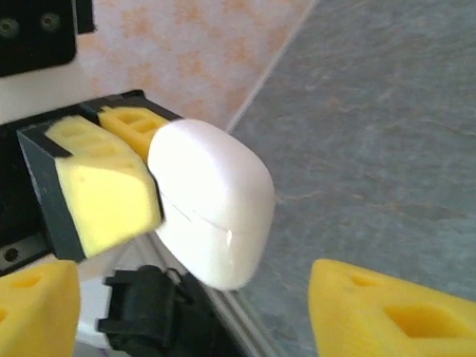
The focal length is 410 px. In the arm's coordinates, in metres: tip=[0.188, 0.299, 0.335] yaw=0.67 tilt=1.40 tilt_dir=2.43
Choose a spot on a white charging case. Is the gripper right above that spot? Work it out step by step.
White charging case: at (215, 186)
Going straight down, the gripper lands: below the picture
Gap right in the picture ≈ 0.009 m
Gap up in the picture ≈ 0.022 m
Picture right, in the arm's axes = (cos(yaw), sin(yaw)) = (cos(0.67), sin(0.67)) = (0.784, 0.621)
Picture up, in the arm's axes = (-sin(yaw), cos(yaw)) = (-0.621, 0.784)
Move = gap right * picture right + gap up * picture up = 0.009 * (0.784, 0.621) + 0.022 * (-0.621, 0.784) = (-0.007, 0.023) m
Goal = tip + move = (0.188, 0.299) + (-0.007, 0.023) = (0.181, 0.322) m
Distance to move = sqrt((-0.007)^2 + 0.023^2) = 0.024 m
Lined up (within 0.02 m)? 0.024 >= 0.02, so no
